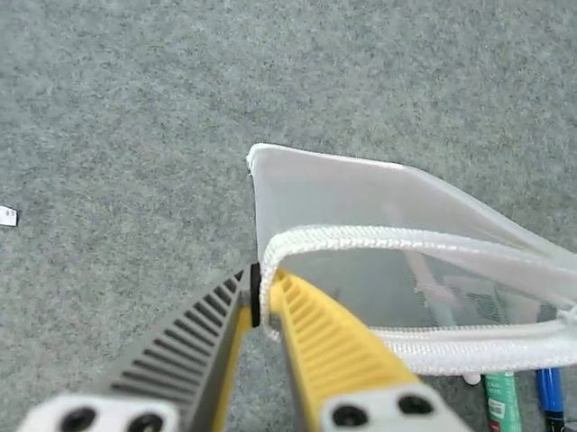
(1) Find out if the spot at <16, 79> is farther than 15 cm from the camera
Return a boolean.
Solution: True
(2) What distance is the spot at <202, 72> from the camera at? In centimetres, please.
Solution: 31.1
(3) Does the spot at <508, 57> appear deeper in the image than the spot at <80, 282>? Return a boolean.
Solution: True
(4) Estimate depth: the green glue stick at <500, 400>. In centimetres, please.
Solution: 30.4
